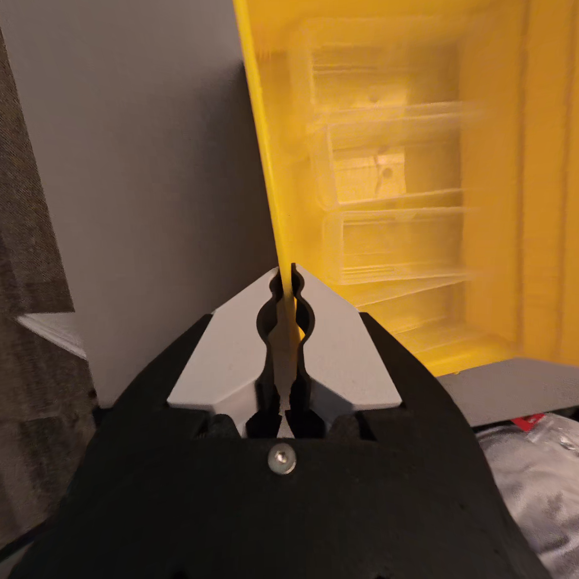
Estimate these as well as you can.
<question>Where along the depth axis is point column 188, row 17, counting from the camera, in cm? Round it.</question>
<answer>18</answer>
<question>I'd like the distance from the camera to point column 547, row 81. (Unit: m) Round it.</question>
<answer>0.16</answer>
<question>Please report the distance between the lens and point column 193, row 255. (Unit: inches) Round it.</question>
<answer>8</answer>
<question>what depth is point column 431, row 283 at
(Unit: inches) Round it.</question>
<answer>10</answer>
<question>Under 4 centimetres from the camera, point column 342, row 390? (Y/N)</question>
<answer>N</answer>
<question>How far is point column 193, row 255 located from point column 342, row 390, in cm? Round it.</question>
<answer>18</answer>
